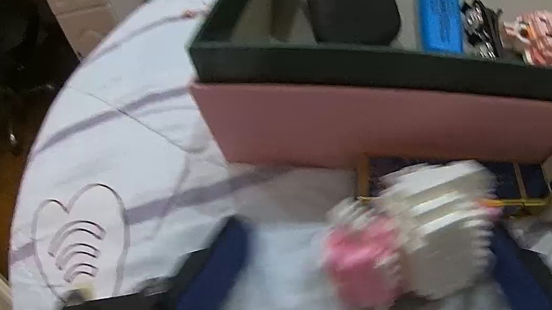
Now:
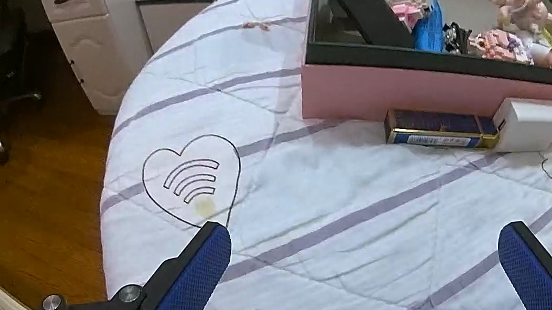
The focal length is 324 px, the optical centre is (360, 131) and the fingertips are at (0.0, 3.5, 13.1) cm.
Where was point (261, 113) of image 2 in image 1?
[168, 151]
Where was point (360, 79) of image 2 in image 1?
[296, 109]
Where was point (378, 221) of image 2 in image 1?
out of view
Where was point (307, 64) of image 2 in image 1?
[198, 84]
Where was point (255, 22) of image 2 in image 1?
[199, 10]
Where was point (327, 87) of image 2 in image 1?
[244, 118]
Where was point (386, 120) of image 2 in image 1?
[357, 172]
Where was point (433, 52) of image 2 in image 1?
[441, 51]
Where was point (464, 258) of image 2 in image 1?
out of view
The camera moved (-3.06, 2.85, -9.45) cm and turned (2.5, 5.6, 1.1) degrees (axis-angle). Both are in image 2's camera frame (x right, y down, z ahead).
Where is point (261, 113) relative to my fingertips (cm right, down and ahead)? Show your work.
In image 1: (168, 151)
Lens distortion: too large to triangulate
Depth ≈ 21.0 cm
Right of the camera ≈ -6.7 cm
Down from the camera ≈ -1.2 cm
From the fingertips = (right, down, depth) − fingertips = (-6.7, -1.2, 21.0) − (0.0, 3.5, 13.1) = (-6.7, -4.7, 7.9) cm
Between the fingers? no
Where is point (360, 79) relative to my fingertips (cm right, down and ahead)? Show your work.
In image 1: (296, 109)
Lens distortion: small
With the camera's turn undone = (296, 109) rotated by (-2.5, -5.6, -1.1) degrees = (262, 124)
Parallax in x = 262 − 360 = -98 px
Pixels from centre = 262 − 360 = -98 px
Depth = (focal length × move right − pixels from centre × move ahead) / parallax = (324 × (-3.06) − (-98) × (-9.45)) / (-98) = (-991.44 − 926.1) / (-98) = -1917.54 / (-98) = 19.6 cm
Right of the camera = (x − centre x) × depth / focal length = (360 − 360) × 19.6 / 324 = 0.0 cm
Down from the camera = (y − centre y) × depth / focal length = (79 − 131) × 19.6 / 324 = -3.1 cm
From the fingertips = (right, down, depth) − fingertips = (0.0, -3.1, 19.6) − (0.0, 3.5, 13.1) = (0.0, -6.6, 6.5) cm
Between the fingers? no
